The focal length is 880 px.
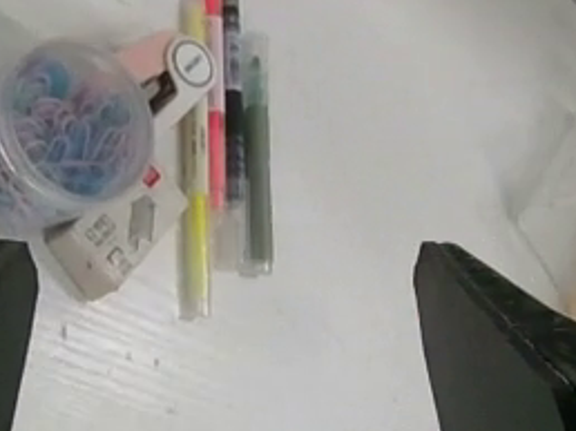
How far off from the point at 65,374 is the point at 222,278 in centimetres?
8.8

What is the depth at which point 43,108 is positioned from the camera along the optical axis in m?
0.286

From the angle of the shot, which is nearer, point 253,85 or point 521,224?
point 253,85

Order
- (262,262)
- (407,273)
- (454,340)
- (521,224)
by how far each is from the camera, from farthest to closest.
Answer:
1. (521,224)
2. (407,273)
3. (262,262)
4. (454,340)

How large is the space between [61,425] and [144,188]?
9.5 cm

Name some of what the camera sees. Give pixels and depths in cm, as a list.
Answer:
- white box (112, 244): 33.0 cm

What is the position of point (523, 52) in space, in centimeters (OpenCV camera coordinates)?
(17.1, -11.9, 63.7)

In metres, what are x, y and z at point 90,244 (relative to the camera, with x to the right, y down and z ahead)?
(-0.073, 0.011, 0.323)

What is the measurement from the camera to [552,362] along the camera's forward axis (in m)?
0.092

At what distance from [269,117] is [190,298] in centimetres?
10.1

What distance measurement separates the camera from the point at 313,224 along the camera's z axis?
0.435 meters

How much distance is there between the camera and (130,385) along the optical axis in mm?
339

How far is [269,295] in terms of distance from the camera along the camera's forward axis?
0.401 m

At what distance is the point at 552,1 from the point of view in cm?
69.6

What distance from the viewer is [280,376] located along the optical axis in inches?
15.59

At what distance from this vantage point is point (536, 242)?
58.1cm

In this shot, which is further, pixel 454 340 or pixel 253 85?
pixel 253 85

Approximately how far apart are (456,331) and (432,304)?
1.7 centimetres
